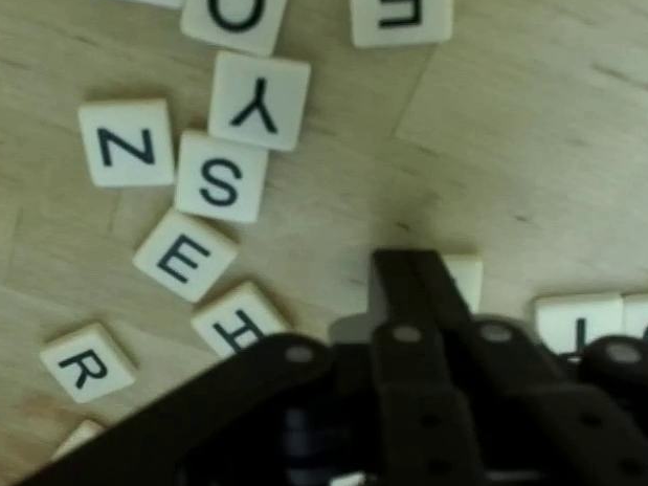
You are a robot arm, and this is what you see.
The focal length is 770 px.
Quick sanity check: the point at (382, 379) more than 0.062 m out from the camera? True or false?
true
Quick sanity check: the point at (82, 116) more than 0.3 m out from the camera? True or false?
false
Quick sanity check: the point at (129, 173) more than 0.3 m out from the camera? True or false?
false
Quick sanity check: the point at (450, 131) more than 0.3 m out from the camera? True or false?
false
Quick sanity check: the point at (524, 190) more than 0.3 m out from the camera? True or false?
false
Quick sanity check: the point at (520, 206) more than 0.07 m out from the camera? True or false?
true
